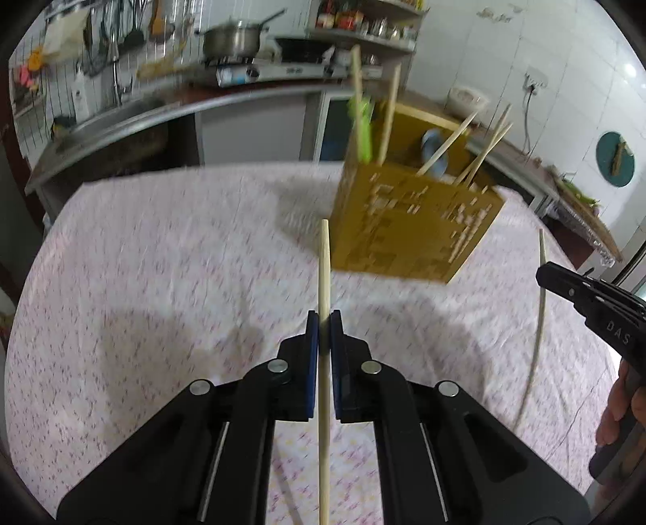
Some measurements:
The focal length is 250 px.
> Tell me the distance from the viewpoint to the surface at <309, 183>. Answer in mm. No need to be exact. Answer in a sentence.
It's roughly 348 mm from the lens.
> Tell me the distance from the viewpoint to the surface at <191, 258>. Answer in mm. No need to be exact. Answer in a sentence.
It's roughly 233 mm from the lens.
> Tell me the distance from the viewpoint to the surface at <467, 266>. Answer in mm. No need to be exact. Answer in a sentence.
It's roughly 300 mm from the lens.
